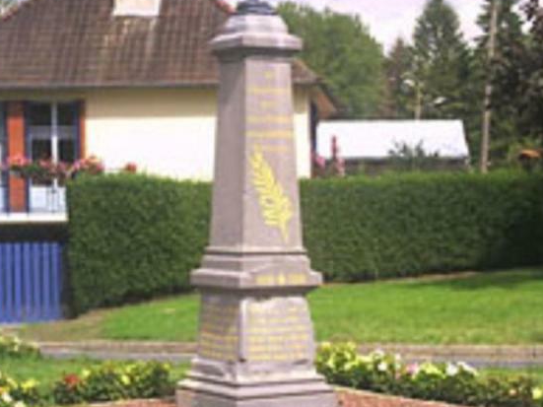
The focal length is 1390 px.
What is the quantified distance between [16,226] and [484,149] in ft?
70.8

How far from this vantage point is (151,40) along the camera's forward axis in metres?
34.6

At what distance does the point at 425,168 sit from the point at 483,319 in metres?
20.9

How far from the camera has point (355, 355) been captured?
1306cm

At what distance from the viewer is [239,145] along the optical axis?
10896 mm

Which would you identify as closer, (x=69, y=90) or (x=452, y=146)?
(x=69, y=90)

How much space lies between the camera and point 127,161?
113 feet

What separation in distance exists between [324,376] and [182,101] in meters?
21.9

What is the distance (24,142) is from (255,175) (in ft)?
78.0

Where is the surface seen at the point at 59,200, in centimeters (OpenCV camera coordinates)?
(-506, -7, 3319)

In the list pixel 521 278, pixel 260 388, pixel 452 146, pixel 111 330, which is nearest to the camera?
pixel 260 388

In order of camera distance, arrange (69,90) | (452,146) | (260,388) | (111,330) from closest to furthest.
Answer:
(260,388), (111,330), (69,90), (452,146)

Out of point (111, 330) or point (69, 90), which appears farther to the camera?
point (69, 90)

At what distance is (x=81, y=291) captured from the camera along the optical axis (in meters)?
26.2

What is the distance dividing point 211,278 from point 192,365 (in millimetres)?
875

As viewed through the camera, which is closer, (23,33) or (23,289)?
(23,289)

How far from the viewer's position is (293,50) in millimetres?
11042

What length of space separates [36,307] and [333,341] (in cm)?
953

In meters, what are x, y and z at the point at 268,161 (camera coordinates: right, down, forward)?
(-0.02, -0.33, 10.92)

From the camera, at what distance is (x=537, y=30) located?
24735mm

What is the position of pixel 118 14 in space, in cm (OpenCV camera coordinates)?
(-387, -479, 3530)

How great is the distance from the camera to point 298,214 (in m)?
11.1

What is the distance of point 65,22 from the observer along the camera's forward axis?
35.2m
